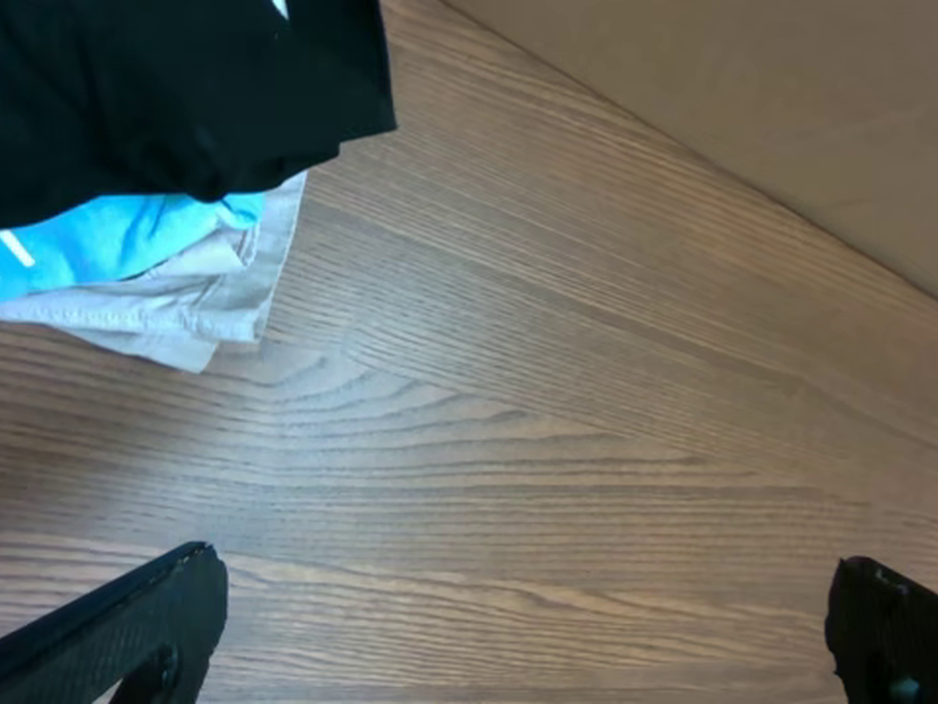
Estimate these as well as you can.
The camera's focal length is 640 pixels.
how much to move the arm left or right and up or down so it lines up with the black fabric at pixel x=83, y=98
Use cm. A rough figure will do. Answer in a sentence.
It needs 14 centimetres to the left and 6 centimetres up.
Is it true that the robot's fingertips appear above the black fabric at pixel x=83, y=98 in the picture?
No.
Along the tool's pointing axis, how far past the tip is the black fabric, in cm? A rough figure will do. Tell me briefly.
Approximately 14 centimetres.
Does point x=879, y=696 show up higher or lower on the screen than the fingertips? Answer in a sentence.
In the image, point x=879, y=696 appears lower than the fingertips.
